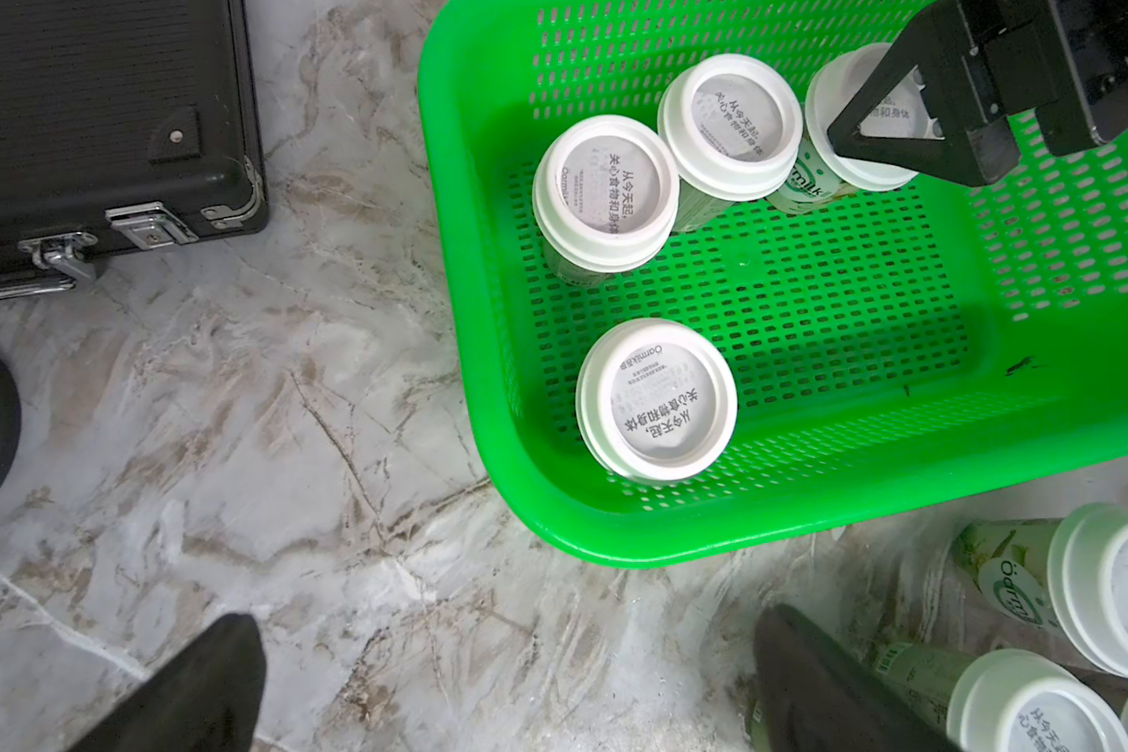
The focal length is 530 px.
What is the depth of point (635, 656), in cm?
28.5
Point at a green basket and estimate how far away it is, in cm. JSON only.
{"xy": [965, 340], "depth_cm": 33.3}
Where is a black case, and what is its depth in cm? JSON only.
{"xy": [8, 120], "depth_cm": 25.6}
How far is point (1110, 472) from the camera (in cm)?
32.9
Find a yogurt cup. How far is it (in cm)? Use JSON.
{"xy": [607, 176], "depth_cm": 25.1}
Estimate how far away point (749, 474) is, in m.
0.243
